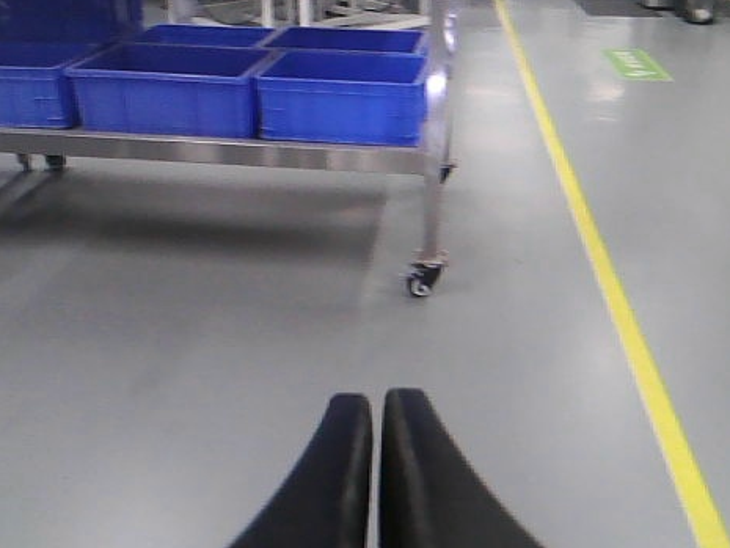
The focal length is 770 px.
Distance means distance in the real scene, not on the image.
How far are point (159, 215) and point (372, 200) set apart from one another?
691 millimetres

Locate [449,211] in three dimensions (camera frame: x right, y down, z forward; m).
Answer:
(0.275, -0.203, 2.503)

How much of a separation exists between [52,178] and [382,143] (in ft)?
4.638

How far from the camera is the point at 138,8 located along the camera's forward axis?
244.5 cm

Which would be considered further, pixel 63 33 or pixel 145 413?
pixel 63 33

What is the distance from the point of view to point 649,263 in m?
2.193

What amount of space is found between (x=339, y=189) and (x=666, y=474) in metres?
1.536

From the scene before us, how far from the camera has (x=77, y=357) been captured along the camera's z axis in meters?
1.791

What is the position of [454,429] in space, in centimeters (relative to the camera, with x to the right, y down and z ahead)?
(18.0, 31.1, 156.1)

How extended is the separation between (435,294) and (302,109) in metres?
0.587

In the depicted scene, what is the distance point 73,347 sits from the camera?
71.81 inches

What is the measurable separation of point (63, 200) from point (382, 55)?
1194 millimetres

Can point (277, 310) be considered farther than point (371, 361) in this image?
Yes

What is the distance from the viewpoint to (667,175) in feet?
9.193

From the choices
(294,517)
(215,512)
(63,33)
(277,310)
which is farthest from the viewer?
(63,33)

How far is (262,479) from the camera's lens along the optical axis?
1443 millimetres

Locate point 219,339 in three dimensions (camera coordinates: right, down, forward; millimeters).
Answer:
(-344, 156, 1849)

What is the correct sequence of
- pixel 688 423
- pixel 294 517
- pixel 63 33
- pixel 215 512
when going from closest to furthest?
1. pixel 294 517
2. pixel 215 512
3. pixel 688 423
4. pixel 63 33

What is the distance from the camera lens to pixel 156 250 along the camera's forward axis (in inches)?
89.33

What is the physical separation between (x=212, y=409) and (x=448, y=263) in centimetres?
84.7

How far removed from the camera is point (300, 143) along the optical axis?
193.8 cm

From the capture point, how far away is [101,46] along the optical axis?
220.5cm
